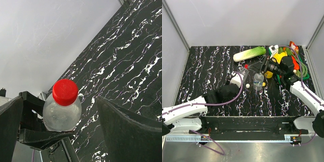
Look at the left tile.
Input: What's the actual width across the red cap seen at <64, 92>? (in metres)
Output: Just about 0.031 metres.
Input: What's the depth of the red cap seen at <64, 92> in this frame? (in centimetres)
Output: 15.9 centimetres or so.
